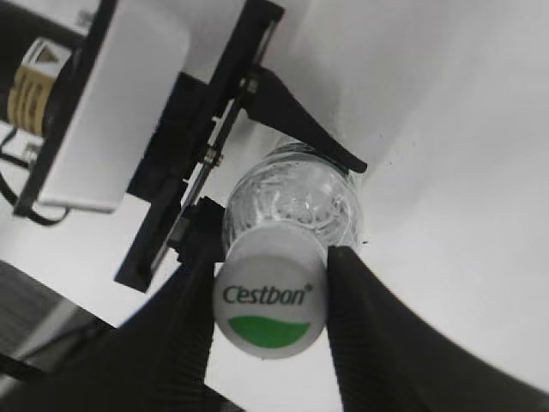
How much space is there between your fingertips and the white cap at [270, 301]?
about 0.021 m
